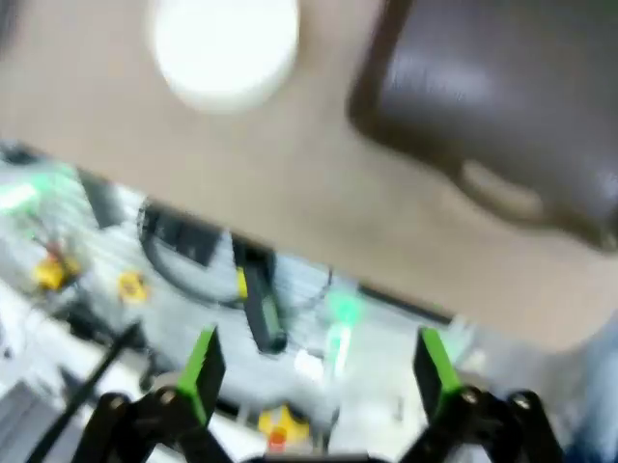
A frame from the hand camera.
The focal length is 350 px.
What's the length of the vector from pixel (455, 37) to pixel (587, 271) (millimetres)?
Answer:
254
What's the length of the vector from pixel (512, 191) to pixel (123, 34) (millimetres)?
Answer:
383
What's the length of the vector from pixel (324, 160) to pixel (493, 313) (millimetres)?
Answer:
224
Along the viewing direction, how far away is pixel (493, 313) (millimetres)?
Answer:
313
Judge whether pixel (123, 34) lies more than 100 millimeters away from the camera. (Y/N)
Answer:
Y
Depth estimate for pixel (97, 136), please. Answer in millimetres.
Answer:
320
Depth to pixel (455, 37), please. Answer in millimetres.
Answer:
211
